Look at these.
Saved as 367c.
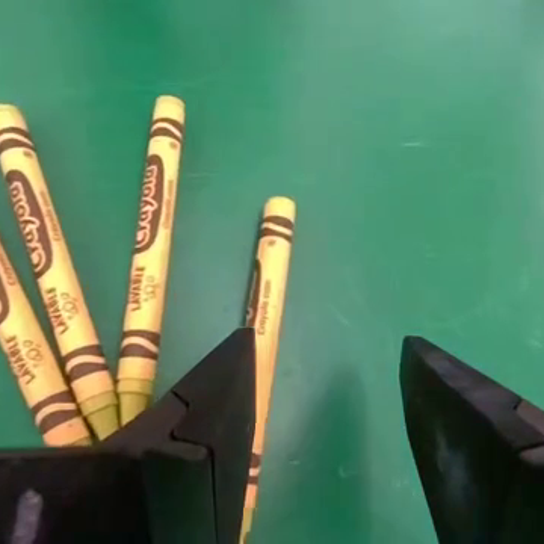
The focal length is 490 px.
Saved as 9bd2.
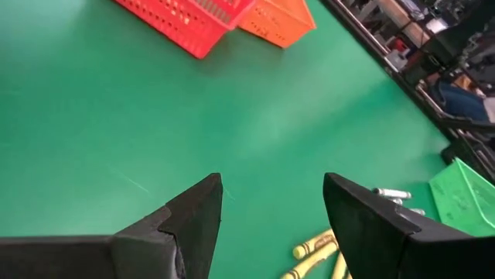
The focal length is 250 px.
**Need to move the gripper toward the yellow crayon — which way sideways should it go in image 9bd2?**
Right.

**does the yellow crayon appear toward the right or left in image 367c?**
Left.

